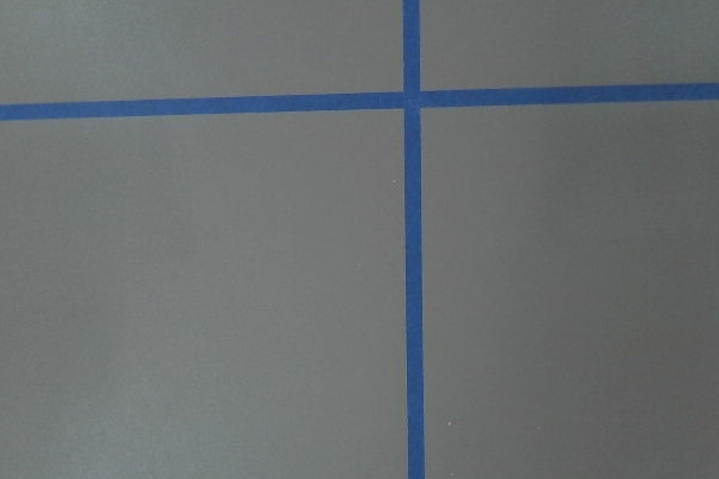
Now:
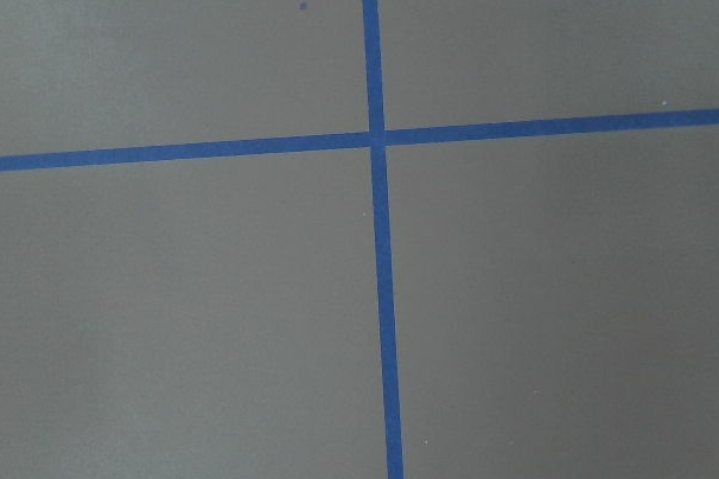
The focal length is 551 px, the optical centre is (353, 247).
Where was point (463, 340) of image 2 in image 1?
[493, 319]
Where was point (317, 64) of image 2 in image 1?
[350, 16]
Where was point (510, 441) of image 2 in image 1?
[538, 426]
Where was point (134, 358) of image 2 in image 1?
[146, 324]
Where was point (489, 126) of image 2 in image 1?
[534, 91]
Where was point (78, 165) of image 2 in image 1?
[91, 117]
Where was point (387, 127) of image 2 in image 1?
[423, 87]
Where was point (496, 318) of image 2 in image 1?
[530, 297]
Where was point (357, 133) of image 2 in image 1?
[391, 93]
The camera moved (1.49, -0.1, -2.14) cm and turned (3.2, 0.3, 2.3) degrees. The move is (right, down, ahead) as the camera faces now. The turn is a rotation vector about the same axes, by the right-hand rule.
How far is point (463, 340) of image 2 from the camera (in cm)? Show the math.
Match in image 1: (493, 319)
Lens distortion: small
Corrected for the turn = (493, 319) rotated by (-3.2, -0.3, -2.3) degrees = (495, 345)
Disparity in x = 495 − 463 = 32 px
Pixels from centre = 495 − 353 = 142 px
Depth = (focal length × move right − pixels from centre × move ahead) ÷ disparity = (551 × 1.49 − 142 × (-2.14)) ÷ 32 = (820.99 − (-303.88)) ÷ 32 = 1124.87 ÷ 32 = 35.2 cm
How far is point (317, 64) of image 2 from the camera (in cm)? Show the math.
Match in image 1: (350, 16)
Lens distortion: small
Corrected for the turn = (350, 16) rotated by (-3.2, -0.3, -2.3) degrees = (339, 52)
Disparity in x = 339 − 317 = 22 px
Pixels from centre = 339 − 353 = -14 px
Depth = (focal length × move right − pixels from centre × move ahead) ÷ disparity = (551 × 1.49 − (-14) × (-2.14)) ÷ 22 = (820.99 − 29.96) ÷ 22 = 791.03 ÷ 22 = 36.0 cm
